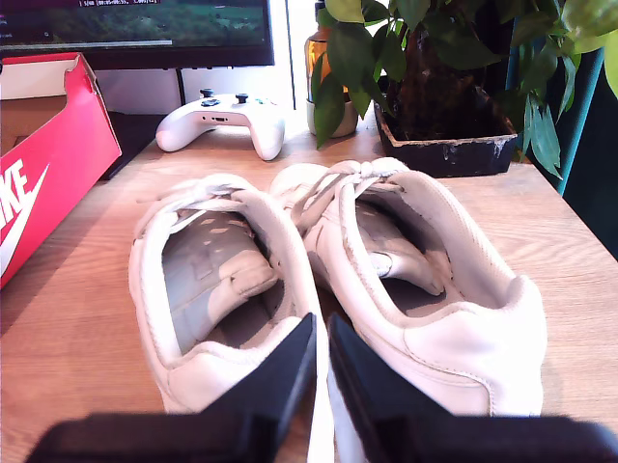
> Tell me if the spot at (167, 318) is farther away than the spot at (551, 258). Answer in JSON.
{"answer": false}
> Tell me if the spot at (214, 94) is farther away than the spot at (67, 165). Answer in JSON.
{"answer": true}
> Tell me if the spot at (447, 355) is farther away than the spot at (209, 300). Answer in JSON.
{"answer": false}
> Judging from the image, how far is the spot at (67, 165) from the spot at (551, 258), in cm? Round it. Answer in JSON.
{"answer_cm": 40}
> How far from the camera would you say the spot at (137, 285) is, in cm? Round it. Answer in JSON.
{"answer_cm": 21}
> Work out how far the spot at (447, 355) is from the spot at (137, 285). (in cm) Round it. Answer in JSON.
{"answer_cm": 14}
